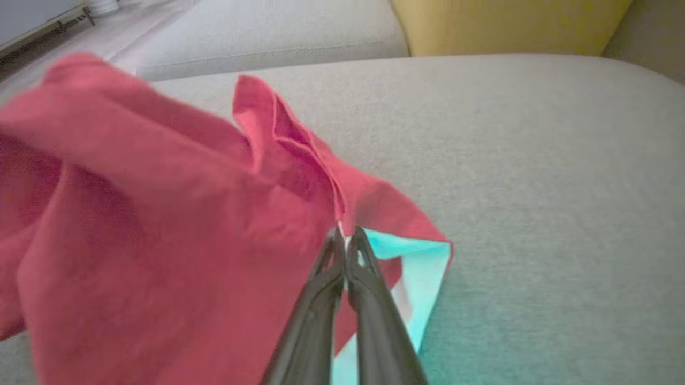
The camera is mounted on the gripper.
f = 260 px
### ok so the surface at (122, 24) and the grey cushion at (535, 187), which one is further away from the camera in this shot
The surface at (122, 24)

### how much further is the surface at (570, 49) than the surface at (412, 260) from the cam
269 mm

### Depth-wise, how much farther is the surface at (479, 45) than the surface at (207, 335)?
281 mm

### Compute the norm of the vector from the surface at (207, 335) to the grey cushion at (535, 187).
212 mm

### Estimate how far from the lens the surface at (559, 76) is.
268 mm

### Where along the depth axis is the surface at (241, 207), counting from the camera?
155 mm

